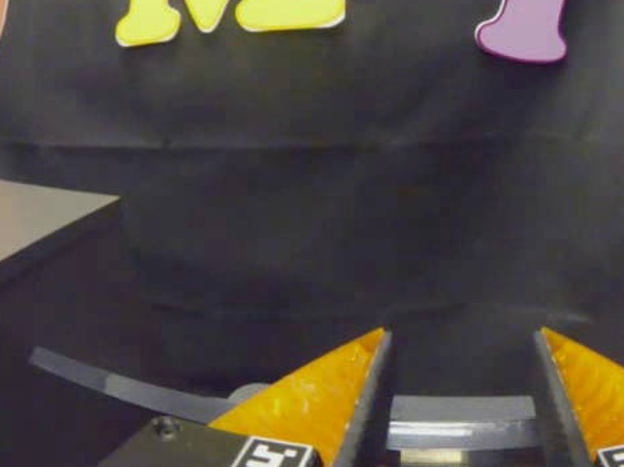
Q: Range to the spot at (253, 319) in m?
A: 0.774
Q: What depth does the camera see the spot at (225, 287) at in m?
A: 0.750
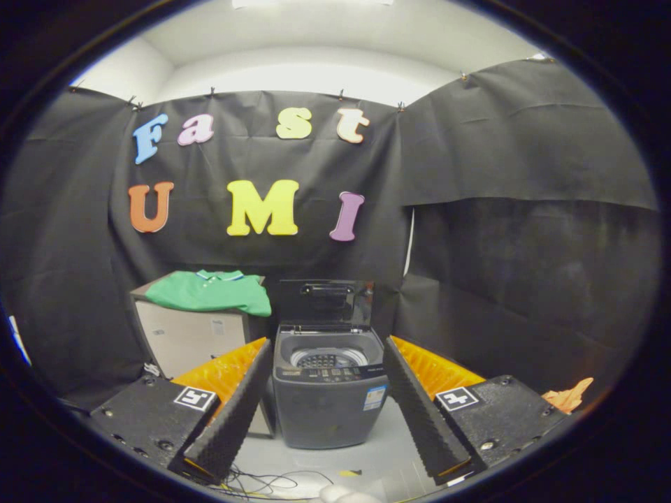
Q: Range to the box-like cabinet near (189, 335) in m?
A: 0.513
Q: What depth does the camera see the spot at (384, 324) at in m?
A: 1.211
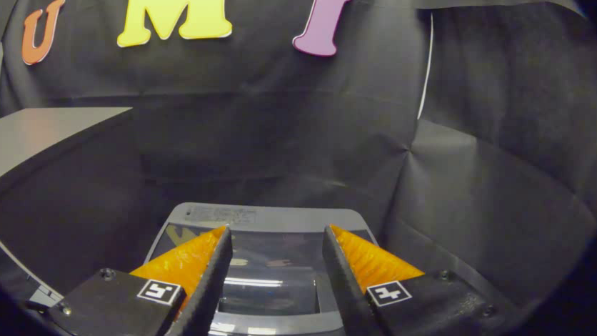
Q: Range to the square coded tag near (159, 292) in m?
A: 0.062
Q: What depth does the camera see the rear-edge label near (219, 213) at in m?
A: 0.377
